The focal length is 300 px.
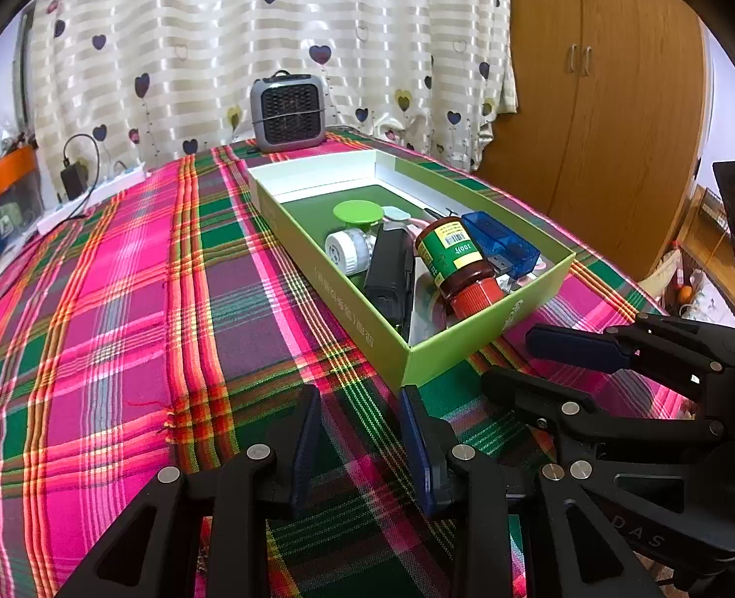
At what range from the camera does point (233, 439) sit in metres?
0.109

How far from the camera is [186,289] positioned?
0.181m

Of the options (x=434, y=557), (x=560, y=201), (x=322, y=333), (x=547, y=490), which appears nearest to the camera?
(x=547, y=490)

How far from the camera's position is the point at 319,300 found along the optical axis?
6.88 inches

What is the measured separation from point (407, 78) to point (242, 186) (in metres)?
0.705

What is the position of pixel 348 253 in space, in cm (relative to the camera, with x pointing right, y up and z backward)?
(-1.0, 2.6, -17.0)

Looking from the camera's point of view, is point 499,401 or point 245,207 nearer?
point 499,401

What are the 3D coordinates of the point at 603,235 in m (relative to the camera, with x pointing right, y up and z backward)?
(0.699, 0.200, -0.680)

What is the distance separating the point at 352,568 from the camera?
2.86 inches

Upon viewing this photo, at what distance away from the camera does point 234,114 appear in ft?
2.002

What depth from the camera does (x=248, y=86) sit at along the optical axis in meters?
0.568

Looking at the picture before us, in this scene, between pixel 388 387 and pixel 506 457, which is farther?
pixel 388 387

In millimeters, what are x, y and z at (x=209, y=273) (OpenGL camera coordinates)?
(-112, 19, -193)

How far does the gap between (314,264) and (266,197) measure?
0.302ft

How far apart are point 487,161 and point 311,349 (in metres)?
1.106

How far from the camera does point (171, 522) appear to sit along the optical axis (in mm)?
43

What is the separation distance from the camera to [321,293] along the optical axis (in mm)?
170

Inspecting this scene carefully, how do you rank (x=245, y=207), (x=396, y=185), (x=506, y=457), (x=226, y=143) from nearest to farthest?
1. (x=506, y=457)
2. (x=245, y=207)
3. (x=396, y=185)
4. (x=226, y=143)

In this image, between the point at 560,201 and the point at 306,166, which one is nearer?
the point at 306,166

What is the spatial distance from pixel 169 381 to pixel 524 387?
0.166m

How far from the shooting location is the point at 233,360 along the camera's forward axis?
0.459 ft

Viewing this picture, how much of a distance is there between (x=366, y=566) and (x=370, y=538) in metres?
0.011

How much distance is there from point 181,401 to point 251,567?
0.106m
